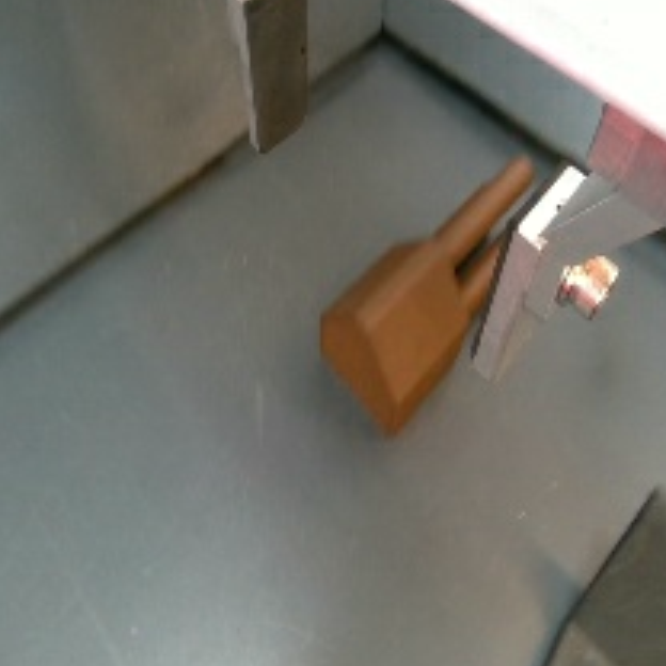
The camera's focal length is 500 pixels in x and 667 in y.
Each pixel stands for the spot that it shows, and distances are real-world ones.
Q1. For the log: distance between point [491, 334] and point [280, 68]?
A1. 8.0 cm

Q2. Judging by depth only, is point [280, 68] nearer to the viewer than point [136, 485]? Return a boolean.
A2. true

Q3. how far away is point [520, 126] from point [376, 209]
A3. 8.8 cm

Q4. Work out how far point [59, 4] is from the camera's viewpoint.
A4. 20.1 cm

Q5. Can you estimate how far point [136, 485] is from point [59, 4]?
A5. 14.8 cm

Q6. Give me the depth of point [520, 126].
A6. 25.8 cm

